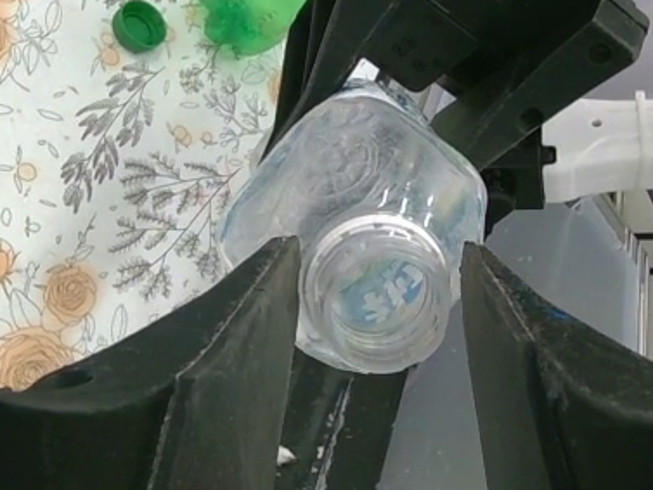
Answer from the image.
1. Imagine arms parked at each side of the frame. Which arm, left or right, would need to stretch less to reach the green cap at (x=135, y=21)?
left
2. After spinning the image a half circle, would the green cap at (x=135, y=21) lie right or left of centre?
right
